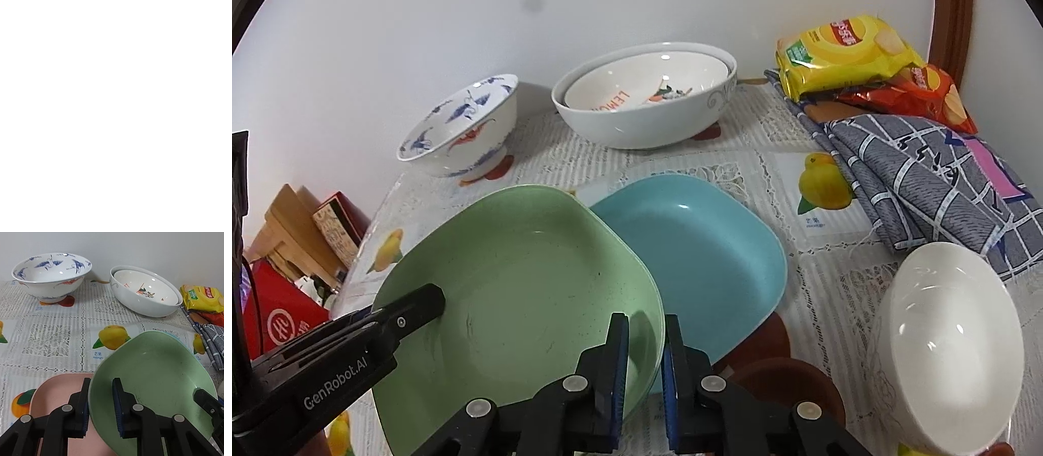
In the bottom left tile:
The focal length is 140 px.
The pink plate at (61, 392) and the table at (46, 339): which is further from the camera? table
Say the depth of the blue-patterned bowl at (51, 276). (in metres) 0.307
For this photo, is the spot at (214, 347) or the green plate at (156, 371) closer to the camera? green plate at (156, 371)
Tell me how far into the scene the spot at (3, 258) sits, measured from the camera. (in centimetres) 24.7
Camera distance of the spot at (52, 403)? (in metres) 0.154
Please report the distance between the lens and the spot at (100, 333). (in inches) 9.7
